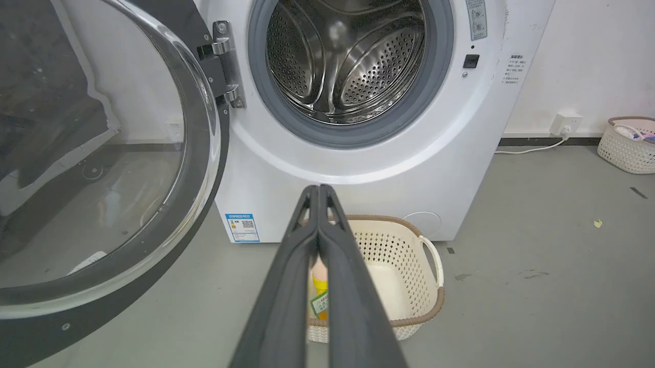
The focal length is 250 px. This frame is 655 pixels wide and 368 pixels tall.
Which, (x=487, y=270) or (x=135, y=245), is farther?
(x=487, y=270)

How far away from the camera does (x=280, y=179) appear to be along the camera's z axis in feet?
1.782

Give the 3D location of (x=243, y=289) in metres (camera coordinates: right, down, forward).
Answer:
(-0.197, 0.273, 0.610)

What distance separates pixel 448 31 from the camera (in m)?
0.385

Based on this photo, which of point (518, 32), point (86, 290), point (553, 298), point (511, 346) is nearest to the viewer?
point (86, 290)

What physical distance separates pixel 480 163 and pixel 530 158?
752 mm

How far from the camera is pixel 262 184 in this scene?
21.86 inches

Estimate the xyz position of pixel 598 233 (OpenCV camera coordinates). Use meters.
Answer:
(0.825, 0.166, 0.698)

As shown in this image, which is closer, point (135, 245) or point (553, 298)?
point (135, 245)

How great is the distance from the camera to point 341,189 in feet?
1.815

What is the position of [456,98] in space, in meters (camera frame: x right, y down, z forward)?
(0.244, -0.147, 0.450)

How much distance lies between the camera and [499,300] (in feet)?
1.857

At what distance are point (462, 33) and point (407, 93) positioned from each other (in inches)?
4.91

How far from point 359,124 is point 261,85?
204mm

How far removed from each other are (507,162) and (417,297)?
0.813 metres

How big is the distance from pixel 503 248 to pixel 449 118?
0.457 meters

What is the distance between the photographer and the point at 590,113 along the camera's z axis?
3.247 ft

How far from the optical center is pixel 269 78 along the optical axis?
0.444 m

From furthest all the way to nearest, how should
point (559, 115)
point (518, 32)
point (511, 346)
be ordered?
point (559, 115) → point (511, 346) → point (518, 32)

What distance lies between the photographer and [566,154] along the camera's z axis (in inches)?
40.52

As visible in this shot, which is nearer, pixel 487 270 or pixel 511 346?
pixel 511 346

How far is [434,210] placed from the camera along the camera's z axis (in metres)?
0.595

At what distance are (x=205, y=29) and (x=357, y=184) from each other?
15.21 inches
